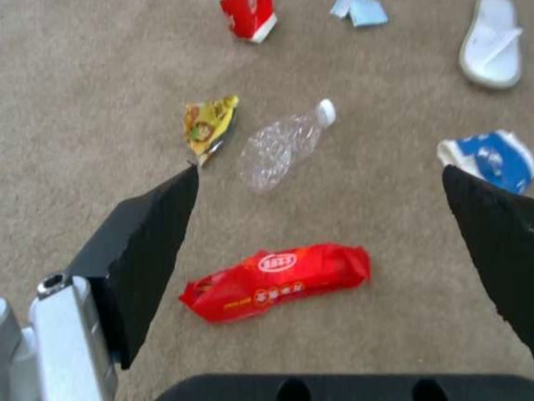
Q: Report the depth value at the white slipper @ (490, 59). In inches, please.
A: About 20.8 inches.
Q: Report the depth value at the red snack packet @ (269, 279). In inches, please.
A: About 13.6 inches.
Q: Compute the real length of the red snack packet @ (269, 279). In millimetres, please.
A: About 216 millimetres.
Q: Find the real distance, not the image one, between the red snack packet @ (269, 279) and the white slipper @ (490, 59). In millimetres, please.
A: About 489 millimetres.
